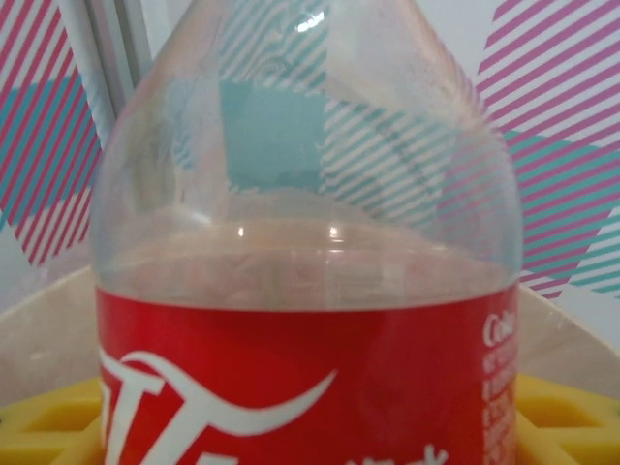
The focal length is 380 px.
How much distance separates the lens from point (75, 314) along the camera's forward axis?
168 mm

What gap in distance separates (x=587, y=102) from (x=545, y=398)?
178 mm

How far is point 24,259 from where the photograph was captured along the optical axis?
28.4cm

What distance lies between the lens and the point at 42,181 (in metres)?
0.278

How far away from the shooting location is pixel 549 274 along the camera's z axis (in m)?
0.240

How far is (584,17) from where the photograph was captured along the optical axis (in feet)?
0.561

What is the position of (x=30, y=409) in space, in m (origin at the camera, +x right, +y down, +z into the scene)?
(-0.048, 0.031, 0.066)

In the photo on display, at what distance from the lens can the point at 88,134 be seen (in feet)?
0.982

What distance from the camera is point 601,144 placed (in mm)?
192

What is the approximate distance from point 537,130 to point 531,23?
0.053 meters

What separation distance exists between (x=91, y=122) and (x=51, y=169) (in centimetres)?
4.8

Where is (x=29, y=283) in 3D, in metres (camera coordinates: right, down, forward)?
(-0.214, 0.039, 0.293)

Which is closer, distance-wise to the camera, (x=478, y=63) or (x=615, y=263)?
(x=478, y=63)

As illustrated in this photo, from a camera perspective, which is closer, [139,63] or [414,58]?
[414,58]

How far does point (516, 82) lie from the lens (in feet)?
0.640

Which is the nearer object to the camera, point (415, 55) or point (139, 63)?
point (415, 55)

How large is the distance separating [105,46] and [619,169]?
1.092ft

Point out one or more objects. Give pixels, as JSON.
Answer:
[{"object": "red-labelled bottle", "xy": [310, 368]}]
